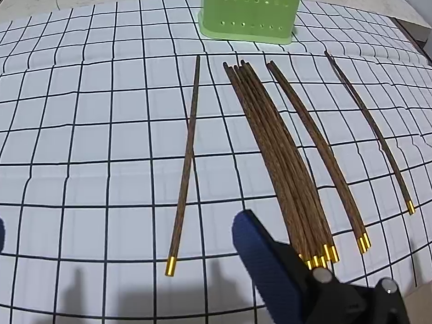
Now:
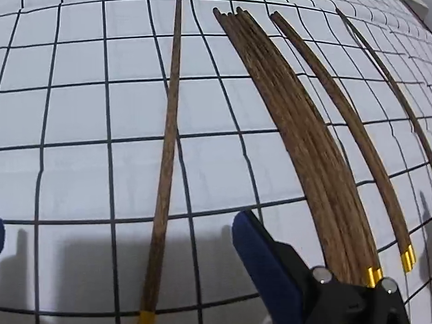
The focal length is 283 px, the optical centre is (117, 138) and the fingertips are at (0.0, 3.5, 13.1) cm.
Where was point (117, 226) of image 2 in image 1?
[155, 208]
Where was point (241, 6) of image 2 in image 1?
[244, 59]
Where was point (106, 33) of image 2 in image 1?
[147, 84]
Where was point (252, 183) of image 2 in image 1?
[239, 185]
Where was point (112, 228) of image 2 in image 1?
[153, 210]
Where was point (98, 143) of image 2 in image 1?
[143, 160]
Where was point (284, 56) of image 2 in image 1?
[272, 98]
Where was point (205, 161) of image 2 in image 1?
[210, 171]
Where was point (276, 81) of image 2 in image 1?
[262, 118]
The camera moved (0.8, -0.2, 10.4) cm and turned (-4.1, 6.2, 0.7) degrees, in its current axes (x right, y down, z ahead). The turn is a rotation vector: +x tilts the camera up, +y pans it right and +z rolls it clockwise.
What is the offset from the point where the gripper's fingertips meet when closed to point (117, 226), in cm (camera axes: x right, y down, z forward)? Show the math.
In image 1: (155, 208)
Lens distortion: small
Without the rotation = (155, 208) rotated by (4.1, -6.2, -0.7) degrees = (125, 186)
Shift in y = 186 - 226 = -40 px
Pixels from centre = 186 - 138 = 48 px
Depth = (focal length * move down - pixels from centre * move ahead) / shift = (283 * (-0.2) - 48 * 10.4) / (-40) = (-56.6 - 499.2) / (-40) = -555.8 / (-40) = 13.9 cm
Right of the camera ≈ 0.0 cm
Down from the camera ≈ 4.5 cm
Offset = (right, down, depth) - fingertips = (0.0, 4.5, 13.9) - (0.0, 3.5, 13.1) = (0.0, 1.0, 0.8) cm
Would closing now pinch that exact spot? maybe
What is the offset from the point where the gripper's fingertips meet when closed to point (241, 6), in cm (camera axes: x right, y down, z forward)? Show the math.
In image 1: (244, 59)
Lens distortion: too large to triangulate
Estimated depth ≈ 23.3 cm
Right of the camera ≈ 11.9 cm
Down from the camera ≈ -12.8 cm
Offset = (right, down, depth) - fingertips = (11.9, -12.8, 23.3) - (0.0, 3.5, 13.1) = (11.9, -16.3, 10.2) cm
Would closing now pinch that exact spot? no
